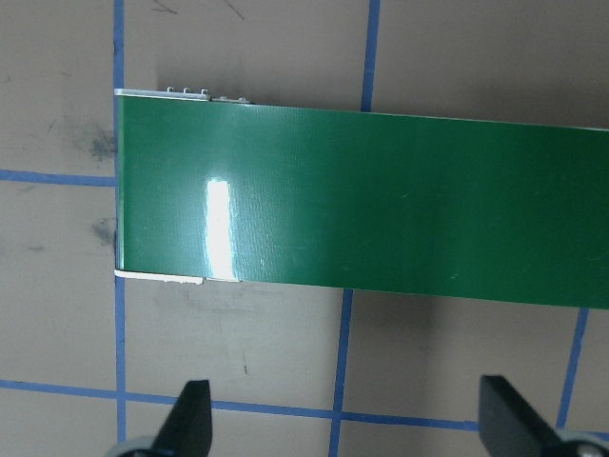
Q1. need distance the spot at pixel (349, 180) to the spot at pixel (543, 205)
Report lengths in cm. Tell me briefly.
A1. About 16.4 centimetres.

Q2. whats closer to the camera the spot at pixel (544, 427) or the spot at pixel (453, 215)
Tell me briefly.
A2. I'd say the spot at pixel (544, 427).

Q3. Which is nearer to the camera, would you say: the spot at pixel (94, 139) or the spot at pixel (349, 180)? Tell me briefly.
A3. The spot at pixel (349, 180) is in front.

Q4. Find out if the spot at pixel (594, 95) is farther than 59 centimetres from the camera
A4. No.

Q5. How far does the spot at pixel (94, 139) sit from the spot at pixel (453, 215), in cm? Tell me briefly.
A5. Just about 35.5 centimetres.

